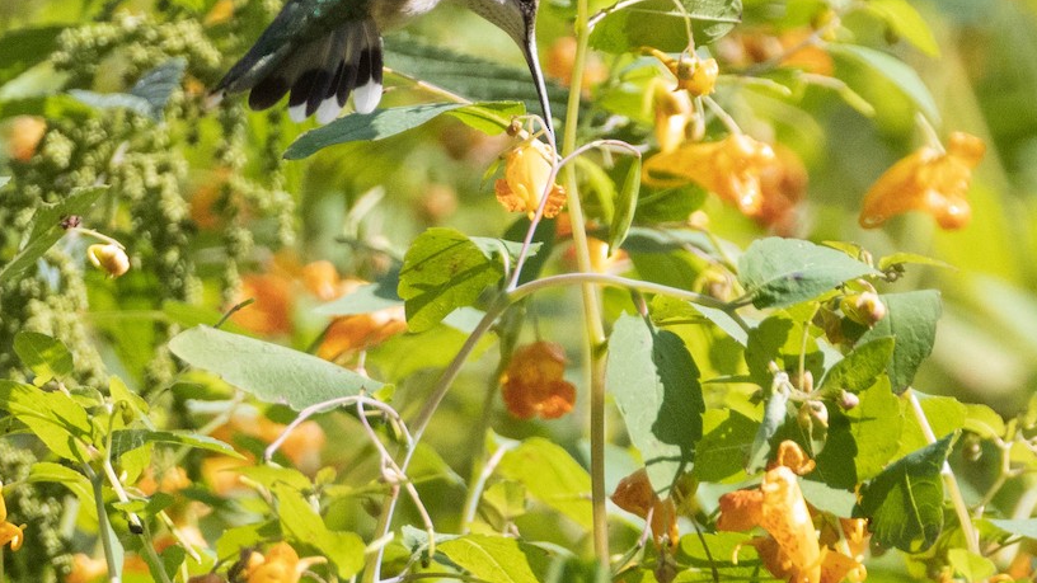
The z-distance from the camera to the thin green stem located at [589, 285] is 0.397 meters.
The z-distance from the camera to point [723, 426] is 0.399 meters.
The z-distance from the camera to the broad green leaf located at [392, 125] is 0.400 meters.
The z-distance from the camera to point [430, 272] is 0.392 meters.
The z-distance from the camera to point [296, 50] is 0.433 meters.
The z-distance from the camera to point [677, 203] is 0.430 meters.
